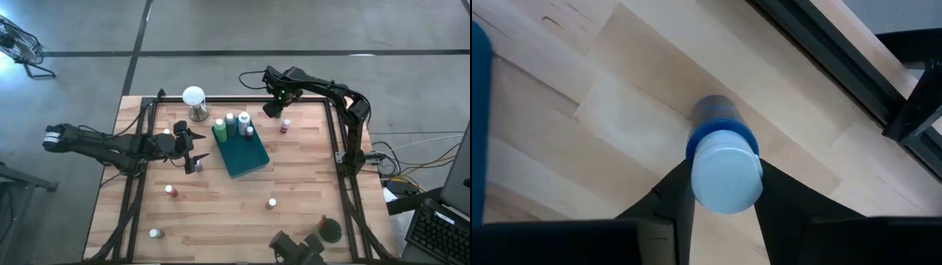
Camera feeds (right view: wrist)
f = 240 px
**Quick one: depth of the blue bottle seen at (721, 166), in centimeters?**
8.5 centimeters

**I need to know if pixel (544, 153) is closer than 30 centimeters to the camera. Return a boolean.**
true

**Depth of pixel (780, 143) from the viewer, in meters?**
0.191 meters

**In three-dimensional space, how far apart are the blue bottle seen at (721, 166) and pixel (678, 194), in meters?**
0.021 meters

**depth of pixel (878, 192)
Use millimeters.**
212 millimeters

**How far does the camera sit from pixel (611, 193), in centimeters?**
19.3 centimeters

